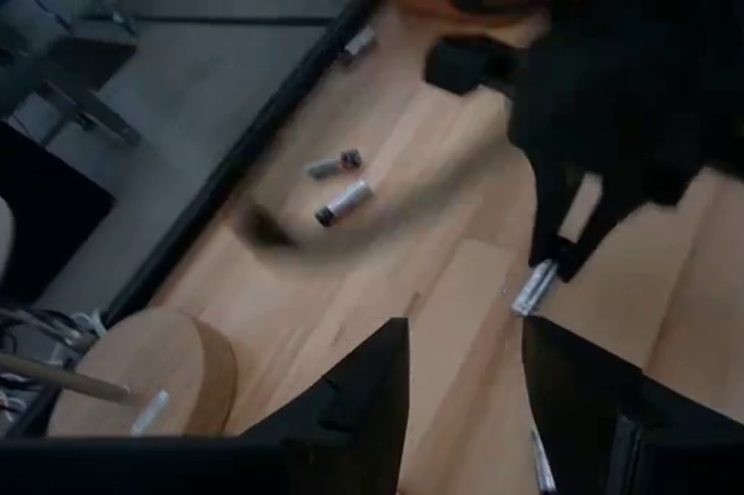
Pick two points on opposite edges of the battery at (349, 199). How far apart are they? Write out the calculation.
True span ≈ 4.9 cm
Edge pixels: (318, 222), (368, 186)
Span in the image = √((368 − 318)² + (222 − 186)²) = 62 px
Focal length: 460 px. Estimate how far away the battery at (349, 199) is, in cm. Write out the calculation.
Distance = focal length × true span / span in the image = 460 × 4.9 / 62 = 36.4 cm
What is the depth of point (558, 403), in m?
0.083
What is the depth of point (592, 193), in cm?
30.2
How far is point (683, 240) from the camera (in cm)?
26.8
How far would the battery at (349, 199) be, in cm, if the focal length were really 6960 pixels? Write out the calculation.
Distance = focal length × true span / span in the image = 6960 × 4.9 / 62 = 550.1 cm
